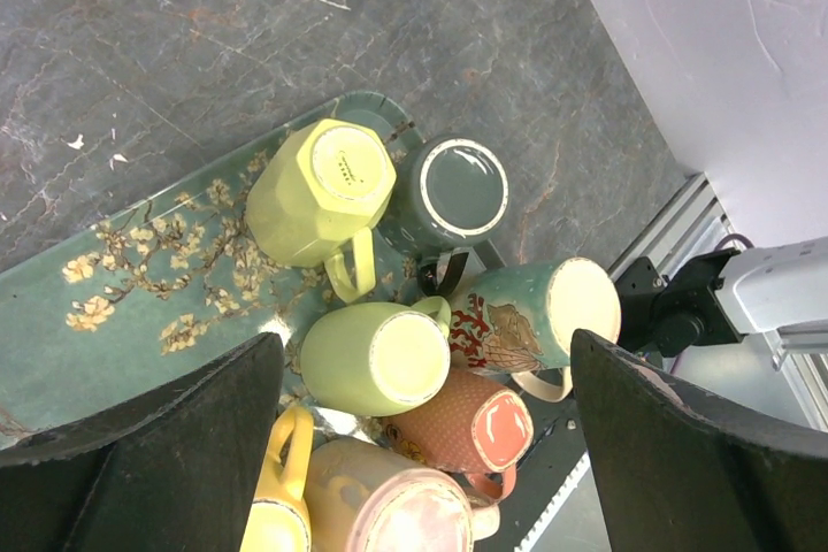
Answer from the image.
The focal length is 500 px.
Compared with the fingertips, the teal coral-print mug @ column 522, row 305 sits off to the side by seven centimetres right.
As far as I can tell, the teal coral-print mug @ column 522, row 305 is thirty-four centimetres from the camera.
The axial distance from the jaws to the green mug @ column 374, row 357 is seven centimetres.
The approach depth from the fingertips to the teal flowered tray @ column 102, row 319 is about ten centimetres.
Compared with the jaws, the green mug @ column 374, row 357 is off to the left.
